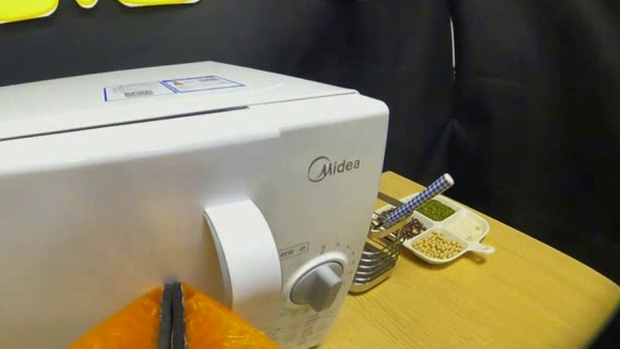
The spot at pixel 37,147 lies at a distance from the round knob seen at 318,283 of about 16 centimeters.
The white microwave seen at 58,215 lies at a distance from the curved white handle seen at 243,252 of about 7 centimeters.
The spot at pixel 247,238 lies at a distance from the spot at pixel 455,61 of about 91 centimeters.
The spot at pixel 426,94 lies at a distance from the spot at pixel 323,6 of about 36 centimeters.
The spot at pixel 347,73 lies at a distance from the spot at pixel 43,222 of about 65 centimeters.
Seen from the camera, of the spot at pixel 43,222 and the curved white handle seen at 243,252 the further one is the curved white handle seen at 243,252.
